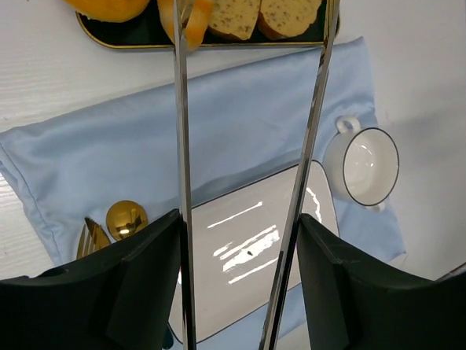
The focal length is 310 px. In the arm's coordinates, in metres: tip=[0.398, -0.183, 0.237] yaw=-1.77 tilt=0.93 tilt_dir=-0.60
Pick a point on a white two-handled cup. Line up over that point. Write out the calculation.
White two-handled cup: pixel (362, 160)
Spot straight below the gripper: (156, 188)
Gap right in the picture: about 0.293 m
Gap up in the picture: about 0.035 m
Picture right, in the arm's axes = (cos(yaw), sin(yaw)) = (cos(-1.77), sin(-1.77)) = (-0.198, -0.980)
Picture up, in the arm's axes = (-sin(yaw), cos(yaw)) = (0.980, -0.198)
Move = gap right * picture right + gap up * picture up = 0.293 * (-0.198, -0.980) + 0.035 * (0.980, -0.198) = (-0.024, -0.294) m
New position = tip + move = (0.398, -0.183) + (-0.024, -0.294) = (0.374, -0.477) m
Length of the move = sqrt((-0.024)^2 + (-0.294)^2) = 0.295 m
Lined up before the move (within 0.02 m)? 0.295 >= 0.02, so no
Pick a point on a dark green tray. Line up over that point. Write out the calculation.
Dark green tray: pixel (142, 32)
Spot straight below the gripper: (156, 188)
Gap right in the picture: about -0.015 m
Gap up in the picture: about 0.160 m
Picture right, in the arm's axes = (cos(yaw), sin(yaw)) = (cos(-1.77), sin(-1.77)) = (-0.198, -0.980)
Picture up, in the arm's axes = (-sin(yaw), cos(yaw)) = (0.980, -0.198)
Move = gap right * picture right + gap up * picture up = -0.015 * (-0.198, -0.980) + 0.160 * (0.980, -0.198) = (0.160, -0.017) m
New position = tip + move = (0.398, -0.183) + (0.160, -0.017) = (0.558, -0.200) m
Length of the move = sqrt(0.160^2 + (-0.017)^2) = 0.161 m
Lined up before the move (within 0.02 m)? 0.161 >= 0.02, so no
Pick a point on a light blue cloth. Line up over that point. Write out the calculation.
Light blue cloth: pixel (77, 162)
Spot straight below the gripper: (156, 188)
Gap right in the picture: about -0.076 m
Gap up in the picture: about 0.028 m
Picture right, in the arm's axes = (cos(yaw), sin(yaw)) = (cos(-1.77), sin(-1.77)) = (-0.198, -0.980)
Picture up, in the arm's axes = (-sin(yaw), cos(yaw)) = (0.980, -0.198)
Move = gap right * picture right + gap up * picture up = -0.076 * (-0.198, -0.980) + 0.028 * (0.980, -0.198) = (0.042, 0.069) m
New position = tip + move = (0.398, -0.183) + (0.042, 0.069) = (0.440, -0.114) m
Length of the move = sqrt(0.042^2 + 0.069^2) = 0.081 m
Lined up before the move (within 0.02 m)? 0.081 >= 0.02, so no
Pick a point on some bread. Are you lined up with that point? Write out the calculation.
Bread: pixel (287, 14)
Spot straight below the gripper: (156, 188)
Gap right in the picture: about 0.147 m
Gap up in the picture: about 0.206 m
Picture right, in the arm's axes = (cos(yaw), sin(yaw)) = (cos(-1.77), sin(-1.77)) = (-0.198, -0.980)
Picture up, in the arm's axes = (-sin(yaw), cos(yaw)) = (0.980, -0.198)
Move = gap right * picture right + gap up * picture up = 0.147 * (-0.198, -0.980) + 0.206 * (0.980, -0.198) = (0.173, -0.185) m
New position = tip + move = (0.398, -0.183) + (0.173, -0.185) = (0.571, -0.368) m
Length of the move = sqrt(0.173^2 + (-0.185)^2) = 0.253 m
Lined up (within 0.02 m)? 0.253 >= 0.02, so no
